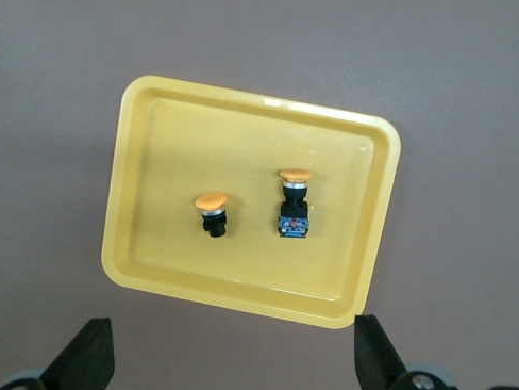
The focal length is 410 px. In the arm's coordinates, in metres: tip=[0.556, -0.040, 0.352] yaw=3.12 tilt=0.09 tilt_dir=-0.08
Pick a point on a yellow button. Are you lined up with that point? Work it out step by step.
Yellow button: at (210, 200)
Where the gripper would land: (274, 189)
Offset right in the picture ≈ -0.076 m
Offset up in the picture ≈ -0.010 m
Picture right, in the arm's axes = (cos(yaw), sin(yaw)) = (cos(3.12), sin(3.12)) = (-1.000, 0.022)
Picture up, in the arm's axes = (-sin(yaw), cos(yaw)) = (-0.022, -1.000)
Move = offset right * picture right + offset up * picture up = -0.076 * (-1.000, 0.022) + (-0.010) * (-0.022, -1.000) = (0.076, 0.008) m
Target = tip + move = (0.556, -0.040) + (0.076, 0.008) = (0.632, -0.032) m
Distance to move = sqrt(0.076^2 + 0.008^2) = 0.076 m
Lined up (within 0.02 m)? 0.076 >= 0.02, so no
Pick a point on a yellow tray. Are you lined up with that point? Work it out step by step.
Yellow tray: at (190, 139)
Where the gripper would land: (274, 189)
Offset right in the picture ≈ -0.103 m
Offset up in the picture ≈ 0.064 m
Picture right, in the arm's axes = (cos(yaw), sin(yaw)) = (cos(3.12), sin(3.12)) = (-1.000, 0.022)
Picture up, in the arm's axes = (-sin(yaw), cos(yaw)) = (-0.022, -1.000)
Move = offset right * picture right + offset up * picture up = -0.103 * (-1.000, 0.022) + 0.064 * (-0.022, -1.000) = (0.102, -0.066) m
Target = tip + move = (0.556, -0.040) + (0.102, -0.066) = (0.658, -0.106) m
Distance to move = sqrt(0.102^2 + (-0.066)^2) = 0.121 m
Lined up (within 0.02 m)? 0.121 >= 0.02, so no
